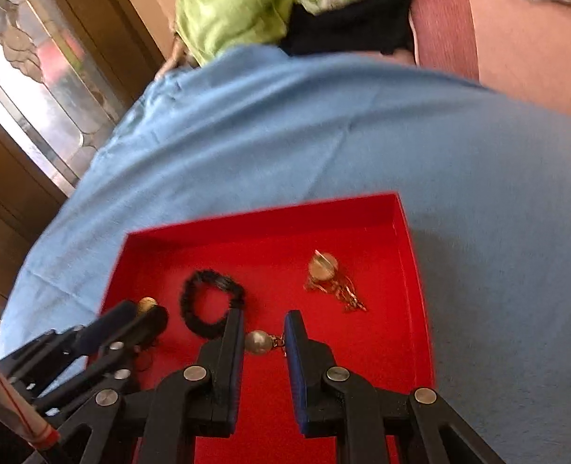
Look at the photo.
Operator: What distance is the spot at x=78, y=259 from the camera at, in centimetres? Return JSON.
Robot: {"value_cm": 29.0}
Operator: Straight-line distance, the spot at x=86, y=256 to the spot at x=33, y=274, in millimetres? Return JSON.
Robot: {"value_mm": 137}
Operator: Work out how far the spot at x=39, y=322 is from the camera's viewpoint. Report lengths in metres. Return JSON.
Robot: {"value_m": 0.248}
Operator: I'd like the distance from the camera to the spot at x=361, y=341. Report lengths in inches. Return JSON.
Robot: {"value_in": 6.6}
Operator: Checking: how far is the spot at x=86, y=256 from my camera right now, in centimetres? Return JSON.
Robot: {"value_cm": 28.9}
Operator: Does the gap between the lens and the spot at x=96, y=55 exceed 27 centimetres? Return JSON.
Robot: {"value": true}
